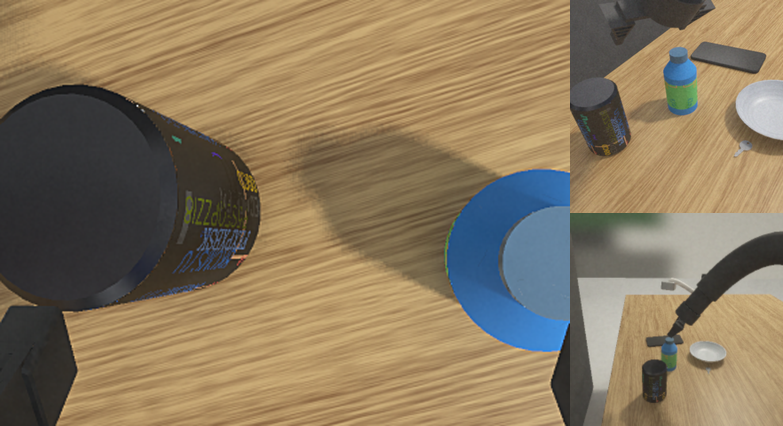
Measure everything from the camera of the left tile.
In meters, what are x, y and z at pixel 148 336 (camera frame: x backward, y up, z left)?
(-0.323, -0.060, 0.066)

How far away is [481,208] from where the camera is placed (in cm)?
20.7

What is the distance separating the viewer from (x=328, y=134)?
30.8 cm

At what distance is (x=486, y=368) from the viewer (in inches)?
11.34

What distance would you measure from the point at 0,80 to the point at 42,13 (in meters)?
0.041

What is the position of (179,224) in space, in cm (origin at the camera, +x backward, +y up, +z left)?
(-21.4, -0.4, 3.4)

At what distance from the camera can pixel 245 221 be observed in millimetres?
286

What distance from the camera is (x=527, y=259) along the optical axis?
6.91 inches

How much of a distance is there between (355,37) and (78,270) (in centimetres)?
16.8

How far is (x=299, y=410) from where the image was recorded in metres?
0.305

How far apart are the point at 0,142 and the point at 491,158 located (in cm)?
19.6

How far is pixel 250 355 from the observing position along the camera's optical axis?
12.25 inches

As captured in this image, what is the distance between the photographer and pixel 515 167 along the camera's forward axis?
28.9 centimetres

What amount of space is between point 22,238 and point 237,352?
0.420ft

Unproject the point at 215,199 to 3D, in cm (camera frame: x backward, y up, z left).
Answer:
(-24.6, 0.5, 2.5)

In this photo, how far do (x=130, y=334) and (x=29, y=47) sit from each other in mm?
155

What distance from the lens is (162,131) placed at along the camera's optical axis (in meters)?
0.215

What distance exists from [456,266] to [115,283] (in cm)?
10.7
